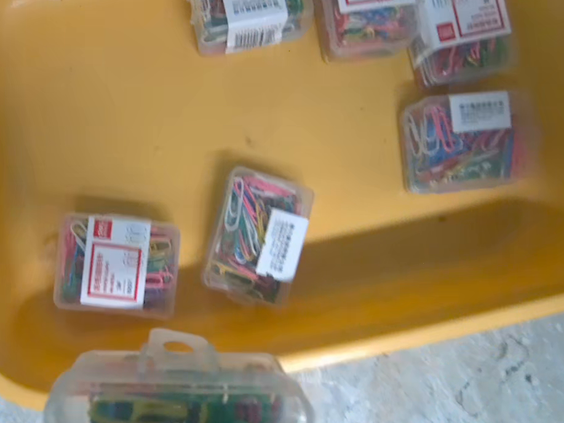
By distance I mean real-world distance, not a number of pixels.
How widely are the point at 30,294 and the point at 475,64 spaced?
0.961 feet

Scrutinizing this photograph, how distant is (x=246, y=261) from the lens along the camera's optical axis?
238 mm

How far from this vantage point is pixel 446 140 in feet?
0.91

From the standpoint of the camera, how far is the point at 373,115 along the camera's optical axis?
293 millimetres

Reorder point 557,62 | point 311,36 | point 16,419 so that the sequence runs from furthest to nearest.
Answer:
point 557,62 > point 311,36 > point 16,419

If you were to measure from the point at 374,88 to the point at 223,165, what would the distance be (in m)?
0.11

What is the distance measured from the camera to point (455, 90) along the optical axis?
0.30 meters

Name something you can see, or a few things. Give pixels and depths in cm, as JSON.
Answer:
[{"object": "storage box", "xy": [40, 114], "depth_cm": 23.8}]

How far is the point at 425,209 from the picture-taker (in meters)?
0.29

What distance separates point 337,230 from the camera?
0.28 metres

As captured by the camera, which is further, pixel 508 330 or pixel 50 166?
pixel 508 330

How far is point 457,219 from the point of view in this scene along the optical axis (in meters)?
0.30

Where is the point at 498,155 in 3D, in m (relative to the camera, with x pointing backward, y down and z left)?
(-0.283, -0.027, -0.118)

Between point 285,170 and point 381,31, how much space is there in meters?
0.09

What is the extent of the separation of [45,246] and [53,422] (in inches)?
7.42

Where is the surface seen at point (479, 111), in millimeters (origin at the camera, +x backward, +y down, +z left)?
(-280, -50, -106)

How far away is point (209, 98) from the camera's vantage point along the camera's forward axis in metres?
0.27

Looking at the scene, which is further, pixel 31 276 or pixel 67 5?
pixel 67 5
